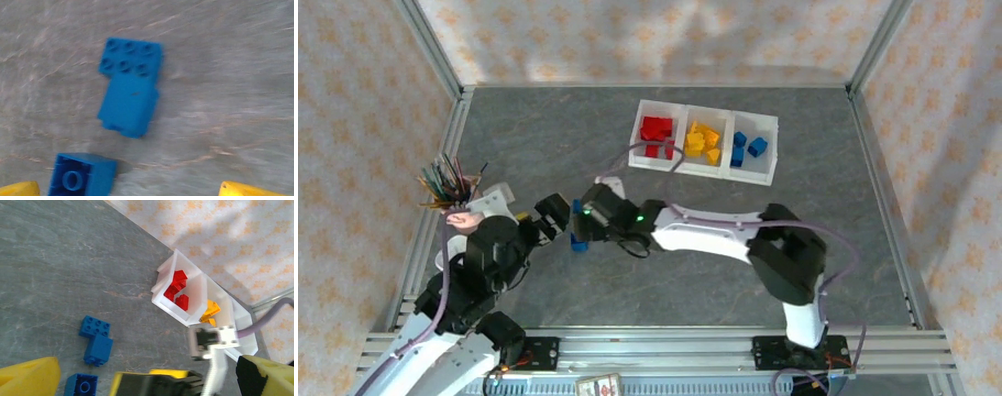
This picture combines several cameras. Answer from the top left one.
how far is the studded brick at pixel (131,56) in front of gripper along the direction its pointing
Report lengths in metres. 0.107 m.
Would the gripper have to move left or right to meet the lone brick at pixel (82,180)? Left.
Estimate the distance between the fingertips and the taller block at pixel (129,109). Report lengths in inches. 2.8 in.
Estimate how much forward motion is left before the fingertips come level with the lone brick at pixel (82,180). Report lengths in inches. 1.8 in.
